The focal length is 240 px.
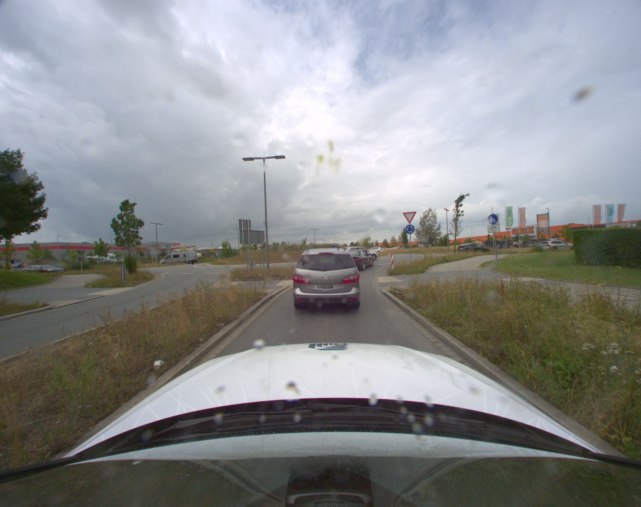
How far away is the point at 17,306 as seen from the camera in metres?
7.79

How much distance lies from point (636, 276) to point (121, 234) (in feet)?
94.8

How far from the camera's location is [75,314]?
7055mm

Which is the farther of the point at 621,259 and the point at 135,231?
the point at 135,231

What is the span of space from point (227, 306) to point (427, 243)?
61.5m

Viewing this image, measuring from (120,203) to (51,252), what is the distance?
242ft

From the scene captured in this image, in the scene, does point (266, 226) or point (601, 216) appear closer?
point (266, 226)

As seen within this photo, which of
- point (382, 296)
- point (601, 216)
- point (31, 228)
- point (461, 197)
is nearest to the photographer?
point (382, 296)

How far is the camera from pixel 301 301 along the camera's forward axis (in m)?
5.76

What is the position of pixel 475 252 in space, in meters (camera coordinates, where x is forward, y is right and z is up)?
(26.82, 16.80, -0.02)

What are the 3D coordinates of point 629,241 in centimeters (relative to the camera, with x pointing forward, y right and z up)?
(942, 1198, 39)

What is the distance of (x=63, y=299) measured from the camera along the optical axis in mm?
9790

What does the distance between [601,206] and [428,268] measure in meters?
70.0

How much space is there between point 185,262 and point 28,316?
3753 cm

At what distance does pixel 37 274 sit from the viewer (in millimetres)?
16257

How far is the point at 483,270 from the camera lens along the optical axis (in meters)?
12.2

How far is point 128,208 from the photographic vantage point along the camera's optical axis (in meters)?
19.5

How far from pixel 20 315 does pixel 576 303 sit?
13300 millimetres

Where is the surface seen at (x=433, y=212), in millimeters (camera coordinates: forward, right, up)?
(61583, 27811, 9988)

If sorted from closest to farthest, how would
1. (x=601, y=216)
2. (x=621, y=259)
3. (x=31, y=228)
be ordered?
(x=621, y=259) → (x=31, y=228) → (x=601, y=216)

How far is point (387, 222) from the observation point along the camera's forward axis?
1558 cm

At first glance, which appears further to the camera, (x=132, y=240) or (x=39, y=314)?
(x=132, y=240)

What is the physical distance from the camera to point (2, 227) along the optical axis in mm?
12417
